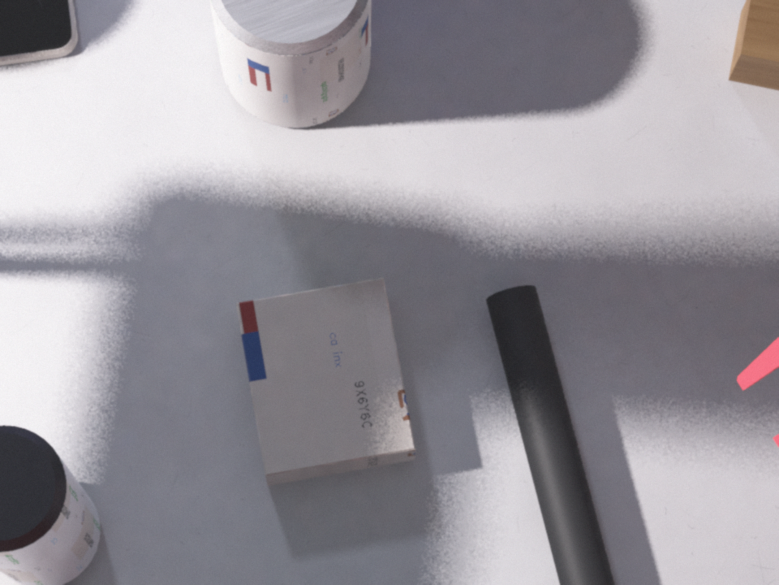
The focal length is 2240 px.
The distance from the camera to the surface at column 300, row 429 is 103.8cm.
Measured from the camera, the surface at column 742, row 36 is 108.5cm away.
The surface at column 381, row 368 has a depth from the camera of 104.5cm.
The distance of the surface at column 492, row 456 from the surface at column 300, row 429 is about 9.6cm.
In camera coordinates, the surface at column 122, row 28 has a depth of 111.6cm.
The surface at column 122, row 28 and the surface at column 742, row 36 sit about 30.6cm from each other.
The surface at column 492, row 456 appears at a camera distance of 106.5cm.
